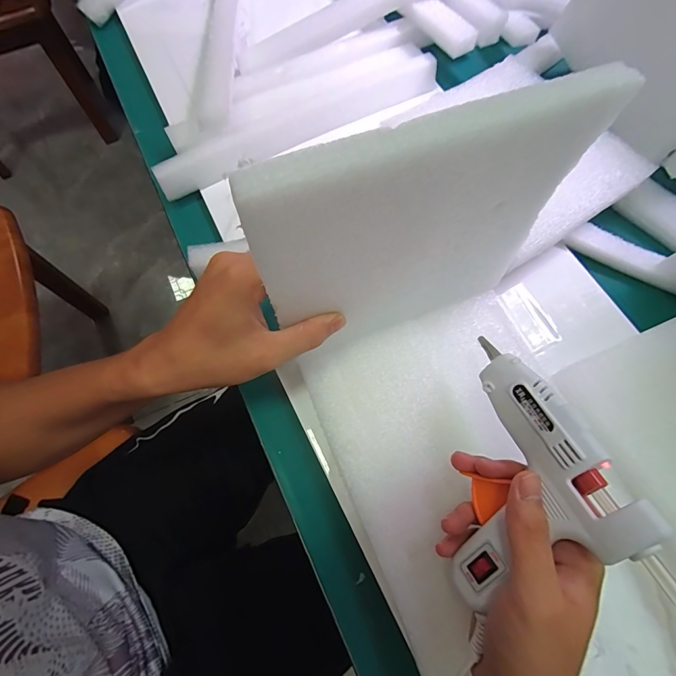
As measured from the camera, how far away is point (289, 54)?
0.43 m

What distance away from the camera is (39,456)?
303 millimetres

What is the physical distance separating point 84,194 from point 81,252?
0.826 feet

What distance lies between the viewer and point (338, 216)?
0.17 m

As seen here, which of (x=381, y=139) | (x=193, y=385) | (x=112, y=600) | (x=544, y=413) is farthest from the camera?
(x=112, y=600)

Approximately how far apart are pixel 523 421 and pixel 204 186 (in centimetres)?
35.1

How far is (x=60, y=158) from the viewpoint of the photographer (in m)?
1.53

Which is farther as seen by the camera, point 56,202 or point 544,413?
point 56,202

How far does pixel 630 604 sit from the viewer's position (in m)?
0.27

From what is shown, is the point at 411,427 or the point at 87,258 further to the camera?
the point at 87,258

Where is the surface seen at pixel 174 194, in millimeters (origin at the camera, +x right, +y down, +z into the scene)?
(-158, -139, 376)

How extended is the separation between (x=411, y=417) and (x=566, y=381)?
0.412ft

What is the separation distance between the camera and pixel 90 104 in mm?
1444

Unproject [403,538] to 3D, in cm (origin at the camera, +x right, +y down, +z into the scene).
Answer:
(4.3, 13.2, 25.6)

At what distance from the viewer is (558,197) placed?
0.33 meters

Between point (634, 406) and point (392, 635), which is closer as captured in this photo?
point (392, 635)

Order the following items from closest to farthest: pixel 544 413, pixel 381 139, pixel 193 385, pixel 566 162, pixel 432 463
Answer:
1. pixel 381 139
2. pixel 566 162
3. pixel 544 413
4. pixel 193 385
5. pixel 432 463

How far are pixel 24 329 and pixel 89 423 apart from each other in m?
0.55

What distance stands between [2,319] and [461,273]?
77.4cm

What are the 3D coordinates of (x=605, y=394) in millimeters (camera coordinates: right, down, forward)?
(203, 43, 295)

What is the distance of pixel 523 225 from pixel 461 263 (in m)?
0.04

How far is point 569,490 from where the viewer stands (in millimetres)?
200

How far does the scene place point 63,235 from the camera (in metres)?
1.32
